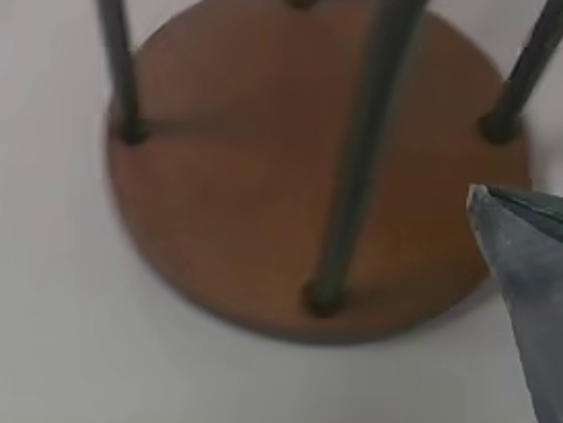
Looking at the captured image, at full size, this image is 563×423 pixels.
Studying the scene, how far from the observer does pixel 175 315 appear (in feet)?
0.626

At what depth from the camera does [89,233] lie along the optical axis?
199 millimetres

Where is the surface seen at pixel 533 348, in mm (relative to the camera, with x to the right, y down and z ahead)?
(27, 15, 97)

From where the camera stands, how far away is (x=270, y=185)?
0.653 feet

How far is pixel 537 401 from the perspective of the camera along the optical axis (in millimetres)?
96

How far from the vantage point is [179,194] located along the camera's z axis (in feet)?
0.642

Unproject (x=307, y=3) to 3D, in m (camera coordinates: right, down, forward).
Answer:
(0.007, -0.058, 0.225)

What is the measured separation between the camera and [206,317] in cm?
19.1

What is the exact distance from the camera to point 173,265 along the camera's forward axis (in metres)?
0.187

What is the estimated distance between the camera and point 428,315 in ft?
0.600

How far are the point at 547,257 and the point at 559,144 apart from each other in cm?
13.3

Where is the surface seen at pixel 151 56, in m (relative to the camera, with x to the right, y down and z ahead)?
(-0.035, -0.042, 0.215)

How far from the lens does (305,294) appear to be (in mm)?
181
